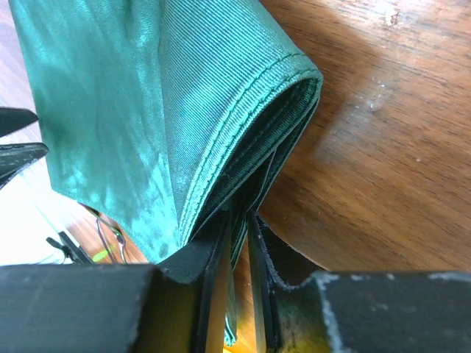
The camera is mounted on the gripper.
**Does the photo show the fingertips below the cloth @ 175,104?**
Yes

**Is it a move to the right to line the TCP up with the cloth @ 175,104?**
No

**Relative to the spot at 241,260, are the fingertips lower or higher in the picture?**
Higher

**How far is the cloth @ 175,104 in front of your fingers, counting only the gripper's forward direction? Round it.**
Roughly 1 centimeter

